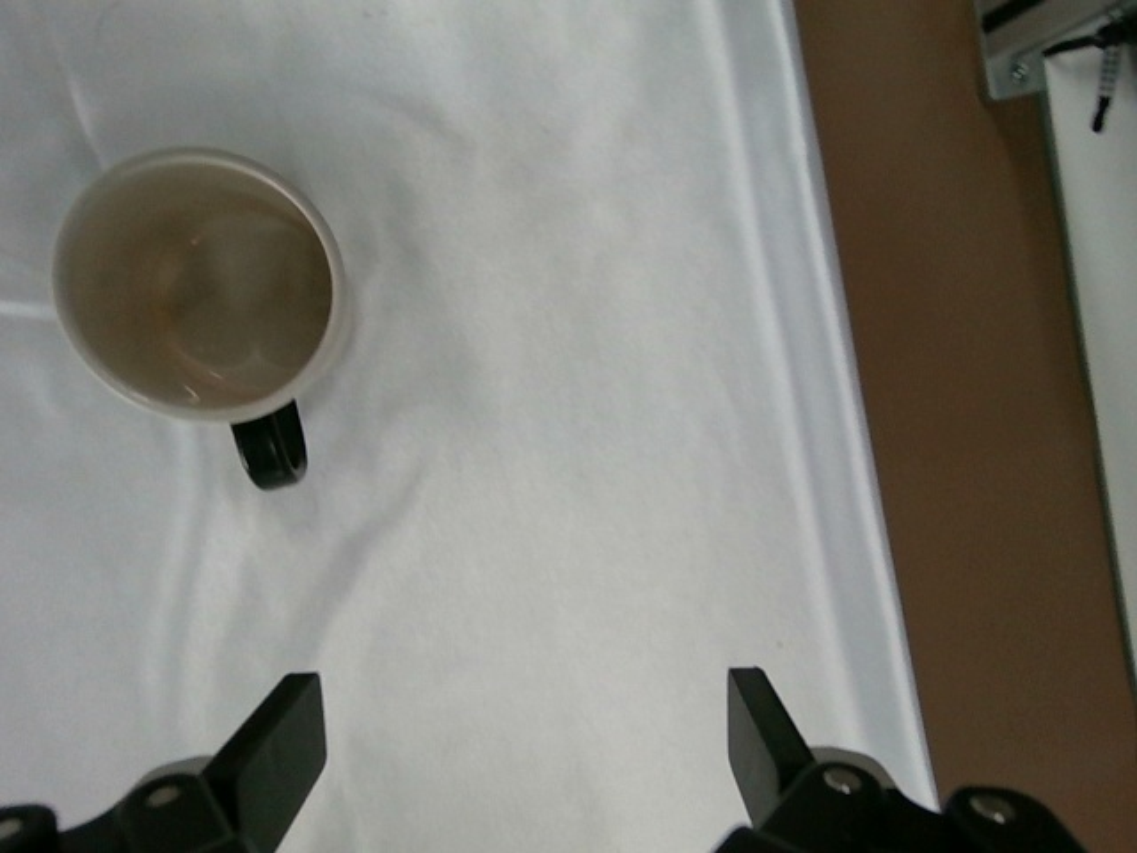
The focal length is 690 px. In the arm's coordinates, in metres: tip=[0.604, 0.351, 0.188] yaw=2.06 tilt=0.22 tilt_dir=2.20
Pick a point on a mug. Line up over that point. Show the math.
Mug: at (196, 276)
Going straight down, the gripper lands at: (465, 516)
Offset right in the image ≈ -0.119 m
Offset up in the image ≈ 0.119 m
Image right, in the arm's axes = (cos(yaw), sin(yaw)) = (cos(2.06), sin(2.06)) = (-0.470, 0.883)
Image up, in the arm's axes = (-sin(yaw), cos(yaw)) = (-0.883, -0.470)
Move = offset right × image right + offset up × image up = -0.119 × (-0.470, 0.883) + 0.119 × (-0.883, -0.470) = (-0.049, -0.161) m
New position = tip + move = (0.604, 0.351) + (-0.049, -0.161) = (0.555, 0.190) m
Distance to move = √((-0.049)² + (-0.161)²) = 0.168 m
Already lined up (within 0.02 m)? 0.168 ≥ 0.02, so no
